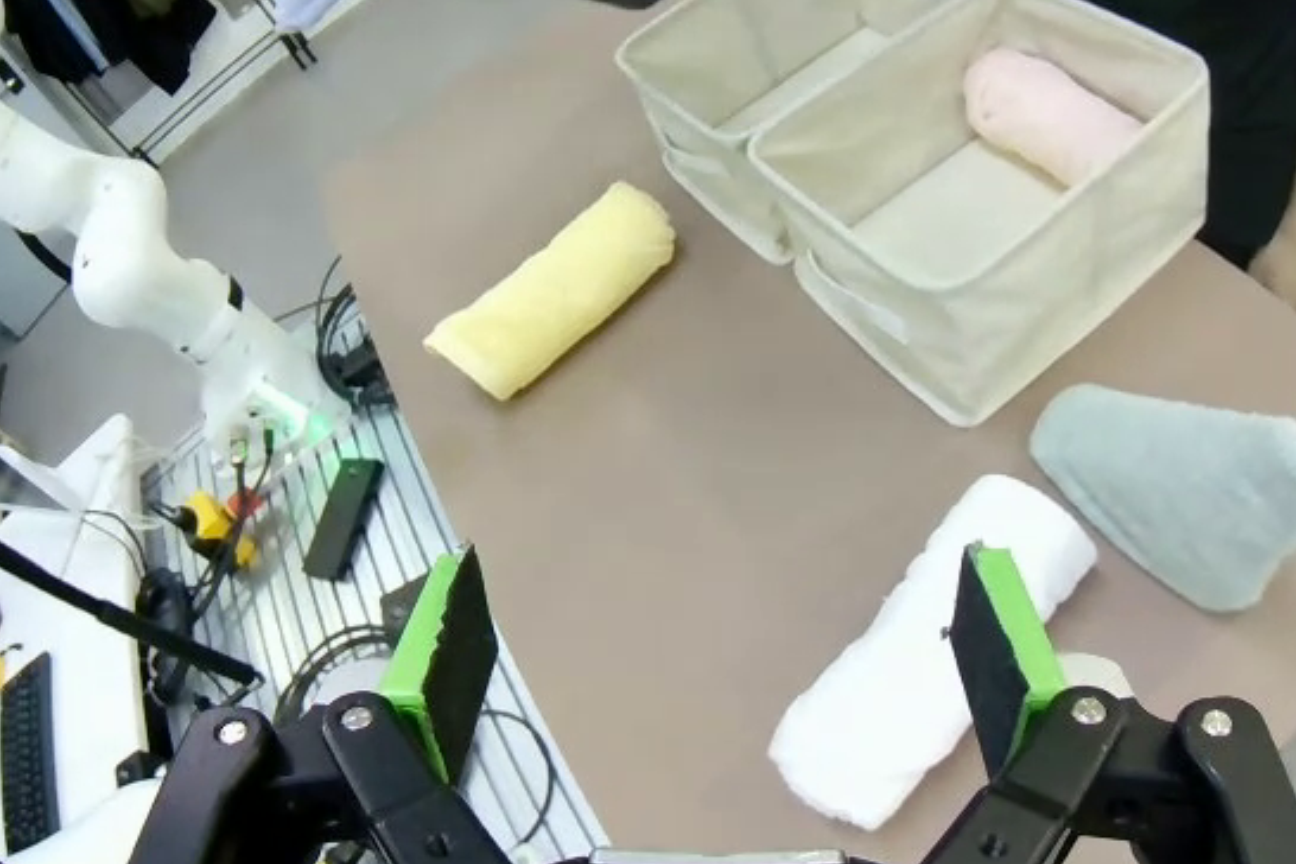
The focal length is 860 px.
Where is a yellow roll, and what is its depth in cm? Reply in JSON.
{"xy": [504, 340], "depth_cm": 69.7}
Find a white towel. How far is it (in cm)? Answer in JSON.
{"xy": [884, 713], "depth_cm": 41.7}
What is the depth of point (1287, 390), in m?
0.495
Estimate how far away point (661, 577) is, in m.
0.591
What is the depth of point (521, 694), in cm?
72.0
